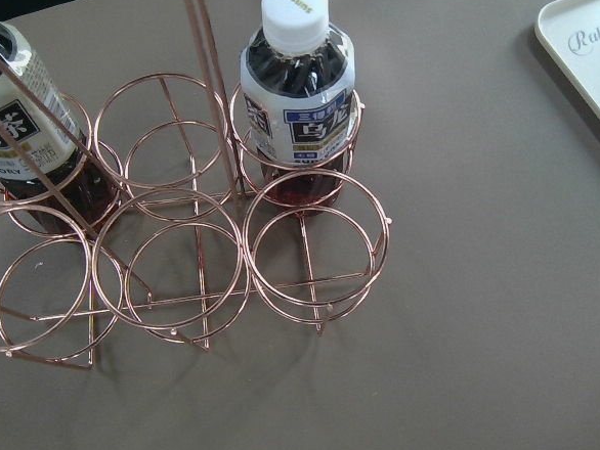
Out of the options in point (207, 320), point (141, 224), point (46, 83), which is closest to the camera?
point (46, 83)

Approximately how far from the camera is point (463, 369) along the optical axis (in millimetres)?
364

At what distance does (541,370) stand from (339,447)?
0.546 ft

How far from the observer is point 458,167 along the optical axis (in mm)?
428

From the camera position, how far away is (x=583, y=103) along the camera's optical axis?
45.5cm

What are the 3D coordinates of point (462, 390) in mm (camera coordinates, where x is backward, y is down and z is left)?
(-359, 126, -123)

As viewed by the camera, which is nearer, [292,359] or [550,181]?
[292,359]

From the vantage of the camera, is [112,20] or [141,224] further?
[112,20]

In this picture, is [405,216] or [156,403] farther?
[405,216]

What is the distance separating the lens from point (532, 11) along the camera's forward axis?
1.623 ft

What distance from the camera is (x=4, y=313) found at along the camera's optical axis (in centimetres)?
37.7

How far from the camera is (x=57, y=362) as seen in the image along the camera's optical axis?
34.8 cm

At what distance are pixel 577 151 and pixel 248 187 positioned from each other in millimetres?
301

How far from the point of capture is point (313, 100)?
243mm

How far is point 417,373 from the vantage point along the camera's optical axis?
363 millimetres

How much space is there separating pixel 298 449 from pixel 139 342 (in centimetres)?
14.6

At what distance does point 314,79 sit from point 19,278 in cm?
30.2

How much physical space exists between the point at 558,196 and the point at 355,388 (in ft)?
0.803

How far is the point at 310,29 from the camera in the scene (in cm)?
21.5

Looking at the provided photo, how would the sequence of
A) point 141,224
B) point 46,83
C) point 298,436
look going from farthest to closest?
point 141,224, point 298,436, point 46,83

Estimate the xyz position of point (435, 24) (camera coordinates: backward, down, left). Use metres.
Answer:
(-0.487, -0.204, -0.138)

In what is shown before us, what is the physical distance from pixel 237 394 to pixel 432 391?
0.148m

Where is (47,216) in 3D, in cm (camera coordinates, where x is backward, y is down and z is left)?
(-34.4, -0.6, 18.2)
